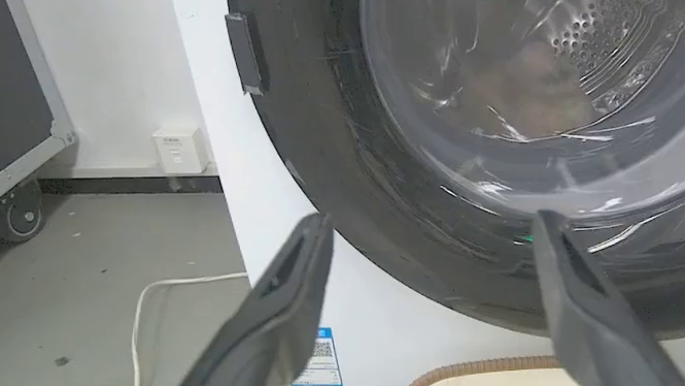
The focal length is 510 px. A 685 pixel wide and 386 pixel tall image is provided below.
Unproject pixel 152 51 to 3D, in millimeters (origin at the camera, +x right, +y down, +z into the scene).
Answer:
(-369, -281, 1082)

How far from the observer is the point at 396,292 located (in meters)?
0.551

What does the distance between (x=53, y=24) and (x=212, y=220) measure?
491 mm

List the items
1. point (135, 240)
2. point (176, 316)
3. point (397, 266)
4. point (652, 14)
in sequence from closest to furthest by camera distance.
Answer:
point (652, 14) → point (397, 266) → point (176, 316) → point (135, 240)

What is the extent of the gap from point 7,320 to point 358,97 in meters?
0.826

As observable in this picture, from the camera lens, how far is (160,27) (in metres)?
1.051

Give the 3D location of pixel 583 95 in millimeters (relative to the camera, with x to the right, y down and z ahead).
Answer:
(219, -89, 431)

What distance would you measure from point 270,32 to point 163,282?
67.8cm

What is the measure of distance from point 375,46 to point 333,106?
64 millimetres

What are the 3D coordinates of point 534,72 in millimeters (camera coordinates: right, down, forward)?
(172, -109, 434)

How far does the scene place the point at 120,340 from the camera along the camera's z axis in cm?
86.0

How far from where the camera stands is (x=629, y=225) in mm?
406

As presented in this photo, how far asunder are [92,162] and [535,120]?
43.19 inches

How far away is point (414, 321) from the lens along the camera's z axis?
1.865ft

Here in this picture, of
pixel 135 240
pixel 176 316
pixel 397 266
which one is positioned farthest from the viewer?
pixel 135 240

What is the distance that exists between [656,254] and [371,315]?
310 millimetres

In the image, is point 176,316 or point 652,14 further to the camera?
point 176,316

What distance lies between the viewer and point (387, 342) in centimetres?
59.3

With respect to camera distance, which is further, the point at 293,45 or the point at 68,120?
the point at 68,120

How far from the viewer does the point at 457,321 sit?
21.90 inches

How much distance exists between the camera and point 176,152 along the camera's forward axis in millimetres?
1175

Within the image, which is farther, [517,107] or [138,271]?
[138,271]

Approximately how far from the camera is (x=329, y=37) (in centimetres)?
41.4
